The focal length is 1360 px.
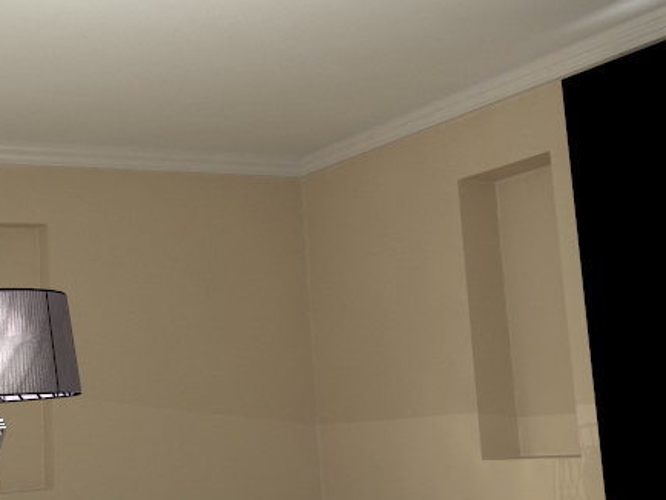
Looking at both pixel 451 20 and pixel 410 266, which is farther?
pixel 410 266

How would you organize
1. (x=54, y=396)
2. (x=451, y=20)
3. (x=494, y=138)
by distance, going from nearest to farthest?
(x=54, y=396)
(x=451, y=20)
(x=494, y=138)

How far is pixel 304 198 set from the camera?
7.89 meters

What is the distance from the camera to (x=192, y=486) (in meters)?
7.29

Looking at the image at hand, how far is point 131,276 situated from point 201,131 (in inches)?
34.5

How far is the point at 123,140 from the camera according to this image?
7.17m

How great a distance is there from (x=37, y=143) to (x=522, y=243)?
2.56 metres

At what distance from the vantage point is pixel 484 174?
6.50m

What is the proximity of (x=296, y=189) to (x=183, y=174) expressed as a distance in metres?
0.72

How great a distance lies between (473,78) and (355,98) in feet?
1.99

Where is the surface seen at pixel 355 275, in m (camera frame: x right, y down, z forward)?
(0.12, 0.13, 7.41)

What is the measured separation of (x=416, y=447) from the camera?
691 centimetres

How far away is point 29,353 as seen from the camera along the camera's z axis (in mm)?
3267

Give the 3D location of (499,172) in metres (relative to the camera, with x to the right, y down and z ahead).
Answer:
(0.80, -0.37, 6.48)

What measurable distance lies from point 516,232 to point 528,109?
0.71 metres

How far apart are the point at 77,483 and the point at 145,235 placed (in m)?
1.33

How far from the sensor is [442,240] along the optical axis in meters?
6.72

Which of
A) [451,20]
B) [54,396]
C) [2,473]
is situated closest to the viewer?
[54,396]

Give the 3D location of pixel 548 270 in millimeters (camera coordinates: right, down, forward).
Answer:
(1011, 95, 6385)

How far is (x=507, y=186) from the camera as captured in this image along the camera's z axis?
665 centimetres

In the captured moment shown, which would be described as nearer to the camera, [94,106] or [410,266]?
[94,106]

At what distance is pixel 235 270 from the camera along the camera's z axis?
24.9 feet

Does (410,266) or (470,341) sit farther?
(410,266)
